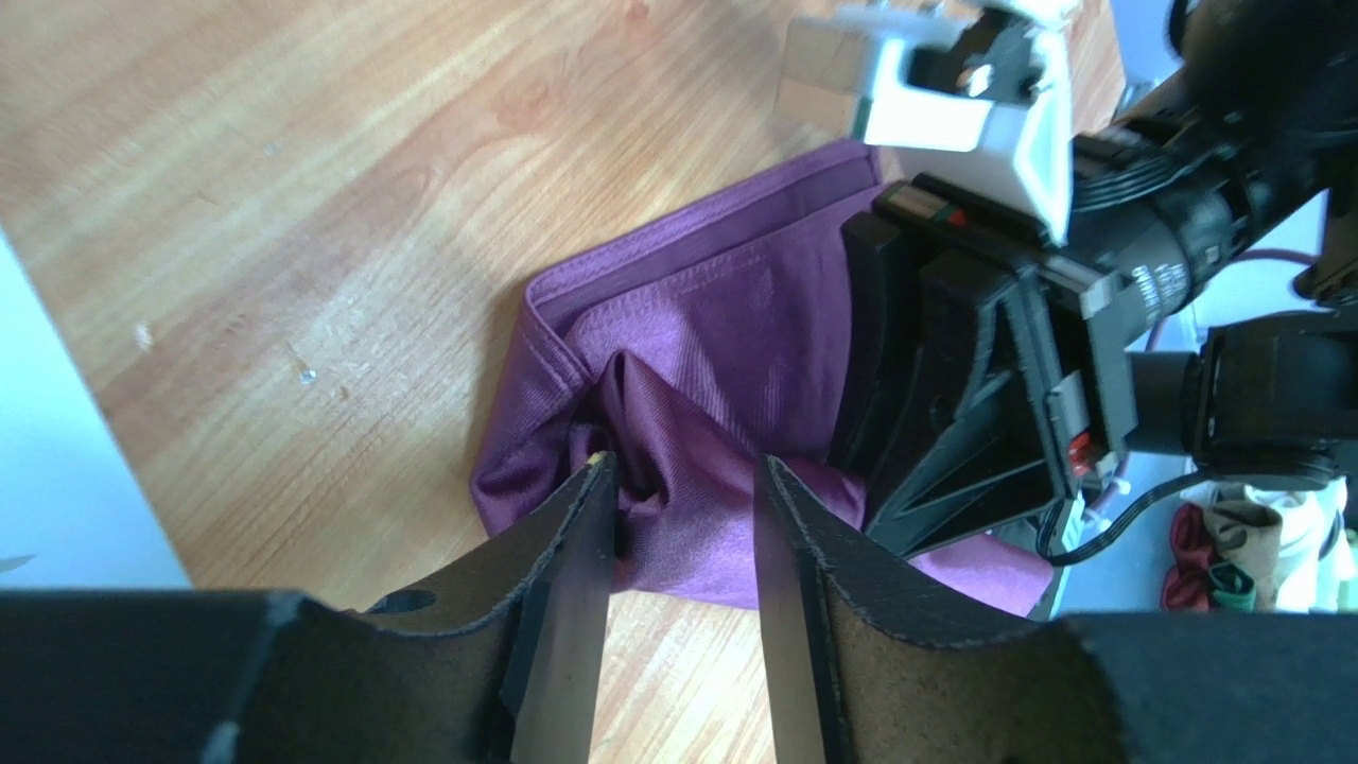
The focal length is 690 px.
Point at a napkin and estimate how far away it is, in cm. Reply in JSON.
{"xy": [717, 334], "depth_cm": 21.9}
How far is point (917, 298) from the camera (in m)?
0.20
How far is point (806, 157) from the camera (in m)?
0.25
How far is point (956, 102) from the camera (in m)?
0.15
